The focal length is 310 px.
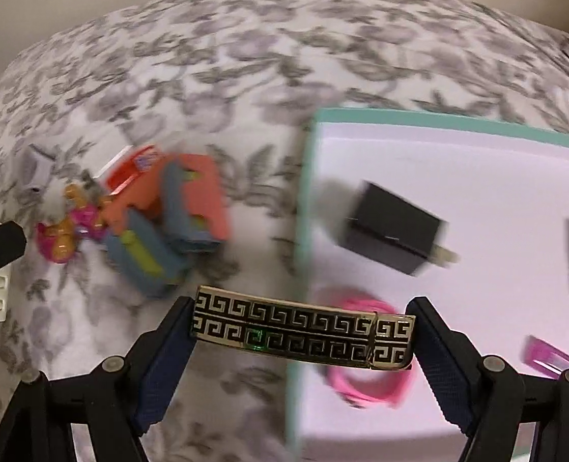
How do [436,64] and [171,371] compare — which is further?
[436,64]

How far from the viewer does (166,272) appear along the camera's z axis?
0.184 meters

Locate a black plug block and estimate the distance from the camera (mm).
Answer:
(390, 227), 153 mm

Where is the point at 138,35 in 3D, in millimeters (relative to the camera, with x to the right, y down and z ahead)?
(-214, -277, 349)

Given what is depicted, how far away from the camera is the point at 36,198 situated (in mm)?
249

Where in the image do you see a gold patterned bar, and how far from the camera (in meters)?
(302, 326), 0.101 meters

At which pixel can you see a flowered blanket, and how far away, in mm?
(209, 40), 305 mm

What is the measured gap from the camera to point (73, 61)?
14.18 inches

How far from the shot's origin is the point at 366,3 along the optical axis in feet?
1.020

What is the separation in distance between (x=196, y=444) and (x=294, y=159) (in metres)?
0.207

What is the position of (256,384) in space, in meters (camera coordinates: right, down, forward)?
(-0.017, 0.090, 0.167)

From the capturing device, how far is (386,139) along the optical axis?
0.218 metres

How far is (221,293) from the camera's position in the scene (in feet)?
0.348

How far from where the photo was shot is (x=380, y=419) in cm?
14.8

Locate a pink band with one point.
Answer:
(368,393)

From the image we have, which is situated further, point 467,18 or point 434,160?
point 467,18

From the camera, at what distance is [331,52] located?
270 mm

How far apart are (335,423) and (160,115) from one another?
0.285 meters

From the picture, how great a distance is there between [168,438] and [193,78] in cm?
30.9

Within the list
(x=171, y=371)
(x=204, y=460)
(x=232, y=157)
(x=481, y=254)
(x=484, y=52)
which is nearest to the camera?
(x=171, y=371)

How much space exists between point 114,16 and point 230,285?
0.553m
